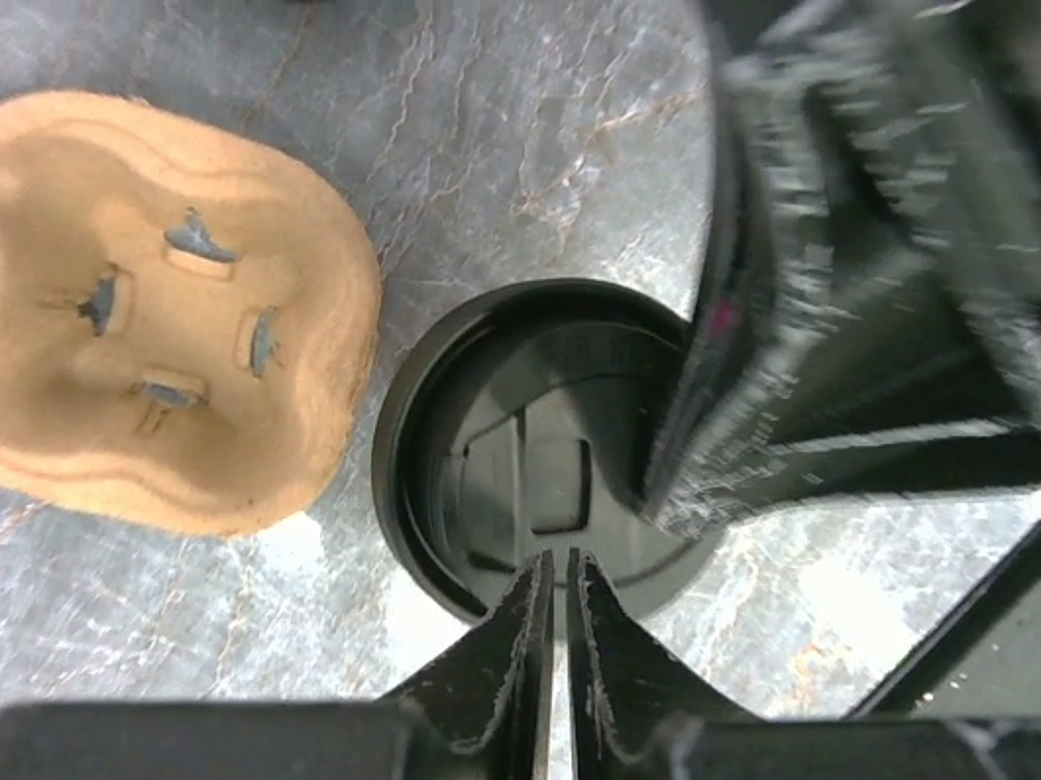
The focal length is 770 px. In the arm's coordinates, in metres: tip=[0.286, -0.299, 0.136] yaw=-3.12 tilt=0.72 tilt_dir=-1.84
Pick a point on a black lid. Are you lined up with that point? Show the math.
Black lid: pixel (523, 407)
Where the gripper would land if lowered straight down: (537, 542)
Gap right in the image ≈ -0.002 m
Gap up in the image ≈ 0.029 m
Image right, in the arm's axes = (cos(yaw), sin(yaw)) = (cos(-3.12), sin(-3.12)) = (-1.000, -0.022)
Image up, in the arm's axes = (-sin(yaw), cos(yaw)) = (0.022, -1.000)
Move = gap right × image right + gap up × image up = -0.002 × (-1.000, -0.022) + 0.029 × (0.022, -1.000) = (0.003, -0.029) m
Goal = tip + move = (0.286, -0.299) + (0.003, -0.029) = (0.289, -0.328) m
Length of the move = √(0.003² + (-0.029)²) = 0.029 m
Lined up (within 0.02 m)? 0.029 ≥ 0.02, so no
